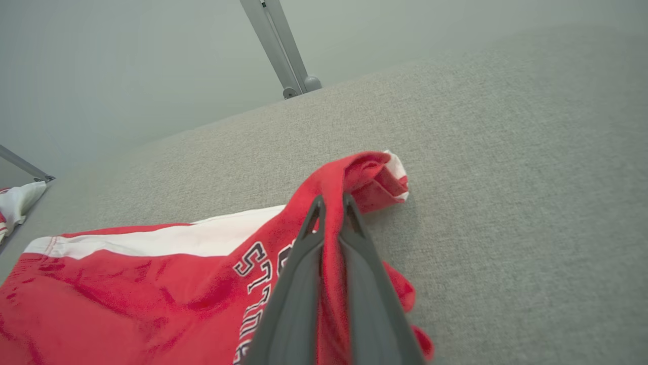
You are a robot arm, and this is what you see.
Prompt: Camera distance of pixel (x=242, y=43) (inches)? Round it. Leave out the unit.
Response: 20

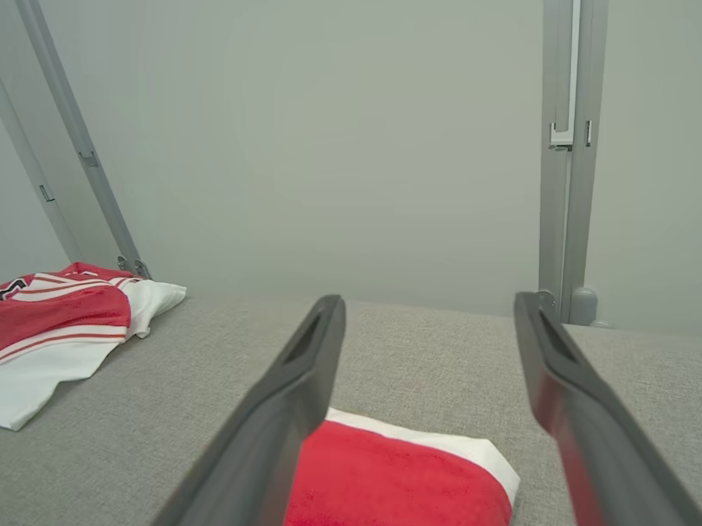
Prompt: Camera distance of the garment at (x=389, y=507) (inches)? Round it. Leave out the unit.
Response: 7

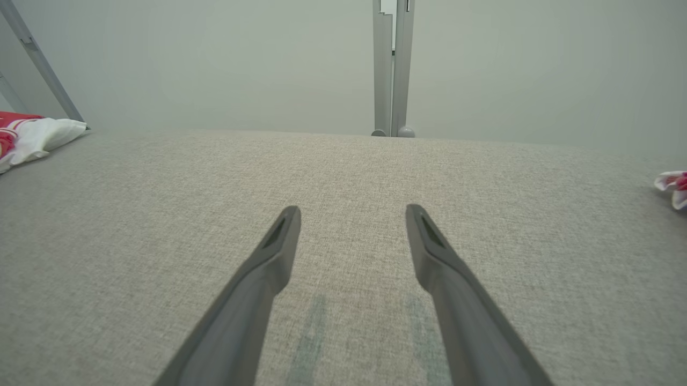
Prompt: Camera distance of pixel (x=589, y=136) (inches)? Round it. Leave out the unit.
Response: 18

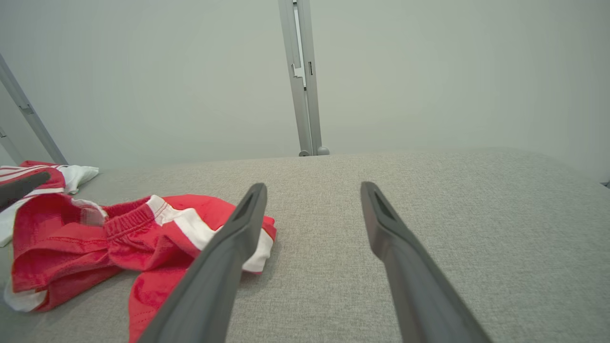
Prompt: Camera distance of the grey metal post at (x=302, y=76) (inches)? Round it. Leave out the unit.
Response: 24

